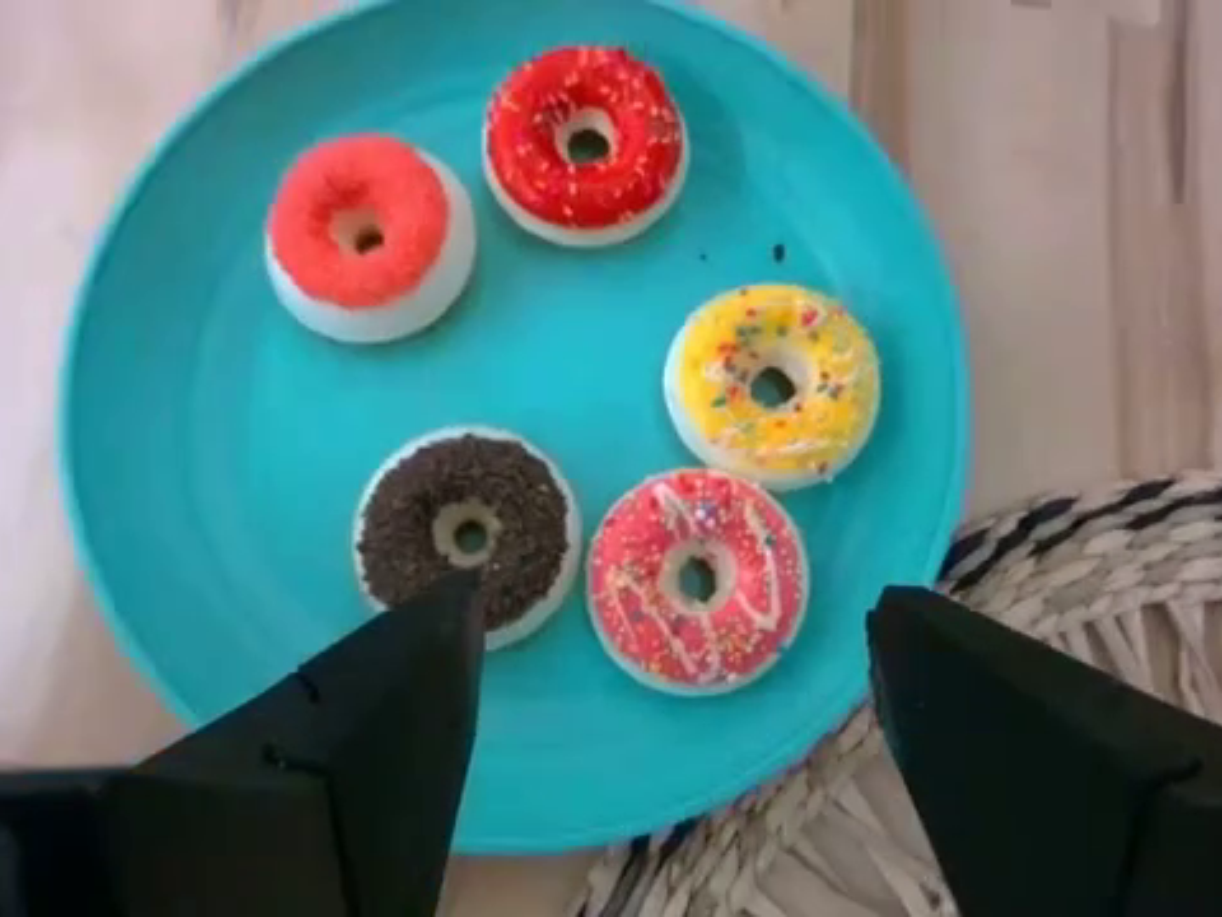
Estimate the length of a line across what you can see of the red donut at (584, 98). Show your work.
Actual size ≈ 4.7 cm
Edges: (487, 145), (686, 145)
Size in the image = 686 - 487 = 199 px
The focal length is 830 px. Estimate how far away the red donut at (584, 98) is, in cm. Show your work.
Distance from the camera = focal length × actual size / size in the image = 830 × 4.7 / 199 = 19.6 cm
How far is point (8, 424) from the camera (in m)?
0.20
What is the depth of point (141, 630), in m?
0.17
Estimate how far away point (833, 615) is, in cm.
18.2
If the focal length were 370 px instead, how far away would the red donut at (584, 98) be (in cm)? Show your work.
Distance from the camera = focal length × actual size / size in the image = 370 × 4.7 / 199 = 8.7 cm
